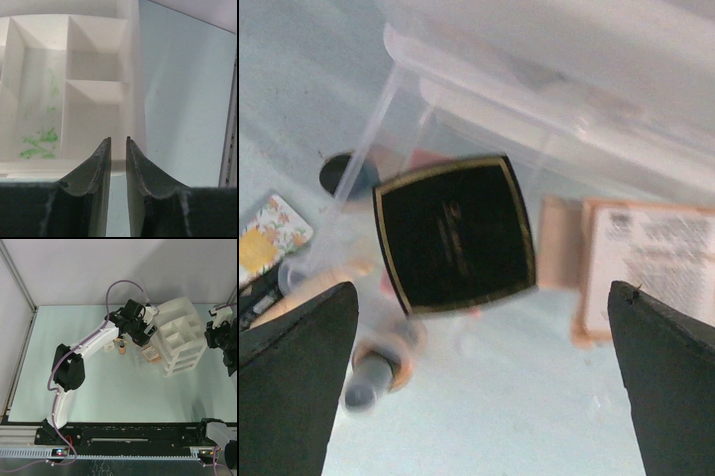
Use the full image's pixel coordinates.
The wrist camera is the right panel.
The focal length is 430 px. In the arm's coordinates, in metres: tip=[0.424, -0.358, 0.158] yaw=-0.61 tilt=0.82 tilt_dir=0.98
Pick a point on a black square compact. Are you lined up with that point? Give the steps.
Black square compact: pixel (453, 233)
Spot straight below the gripper: (485, 274)
Gap right in the image ≈ -0.014 m
Gap up in the image ≈ 0.018 m
Image right, in the arm's axes = (cos(yaw), sin(yaw)) = (cos(-0.61), sin(-0.61)) = (0.820, -0.573)
Image up, in the arm's axes = (-sin(yaw), cos(yaw)) = (0.573, 0.820)
Move = gap right × image right + gap up × image up = -0.014 × (0.820, -0.573) + 0.018 × (0.573, 0.820) = (-0.001, 0.023) m
Goal = tip + move = (0.424, -0.358) + (-0.001, 0.023) = (0.423, -0.335) m
Distance to move = √((-0.001)² + 0.023²) = 0.023 m
Lined up (within 0.02 m)? 0.023 ≥ 0.02, so no
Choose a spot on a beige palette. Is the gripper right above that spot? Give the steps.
Beige palette: pixel (657, 260)
Spot straight below the gripper: (485, 274)
Gap right in the image ≈ 0.078 m
Gap up in the image ≈ 0.005 m
Image right, in the arm's axes = (cos(yaw), sin(yaw)) = (cos(-0.61), sin(-0.61)) = (0.820, -0.573)
Image up, in the arm's axes = (-sin(yaw), cos(yaw)) = (0.573, 0.820)
Move = gap right × image right + gap up × image up = 0.078 × (0.820, -0.573) + 0.005 × (0.573, 0.820) = (0.067, -0.041) m
Goal = tip + move = (0.424, -0.358) + (0.067, -0.041) = (0.491, -0.399) m
Distance to move = √(0.067² + (-0.041)²) = 0.079 m
Lined up (within 0.02 m)? 0.079 ≥ 0.02, so no
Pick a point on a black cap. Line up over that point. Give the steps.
Black cap: pixel (332, 173)
Spot straight below the gripper: (485, 274)
Gap right in the image ≈ -0.072 m
Gap up in the image ≈ 0.046 m
Image right, in the arm's axes = (cos(yaw), sin(yaw)) = (cos(-0.61), sin(-0.61)) = (0.820, -0.573)
Image up, in the arm's axes = (-sin(yaw), cos(yaw)) = (0.573, 0.820)
Move = gap right × image right + gap up × image up = -0.072 × (0.820, -0.573) + 0.046 × (0.573, 0.820) = (-0.033, 0.079) m
Goal = tip + move = (0.424, -0.358) + (-0.033, 0.079) = (0.391, -0.279) m
Distance to move = √((-0.033)² + 0.079²) = 0.086 m
Lined up before the move (within 0.02 m)? 0.086 ≥ 0.02, so no
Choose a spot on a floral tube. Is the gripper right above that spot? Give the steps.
Floral tube: pixel (243, 260)
Spot straight below the gripper: (485, 274)
Gap right in the image ≈ -0.163 m
Gap up in the image ≈ -0.004 m
Image right, in the arm's axes = (cos(yaw), sin(yaw)) = (cos(-0.61), sin(-0.61)) = (0.820, -0.573)
Image up, in the arm's axes = (-sin(yaw), cos(yaw)) = (0.573, 0.820)
Move = gap right × image right + gap up × image up = -0.163 × (0.820, -0.573) + (-0.004) × (0.573, 0.820) = (-0.136, 0.090) m
Goal = tip + move = (0.424, -0.358) + (-0.136, 0.090) = (0.288, -0.268) m
Distance to move = √((-0.136)² + 0.090²) = 0.163 m
Lined up (within 0.02 m)? 0.163 ≥ 0.02, so no
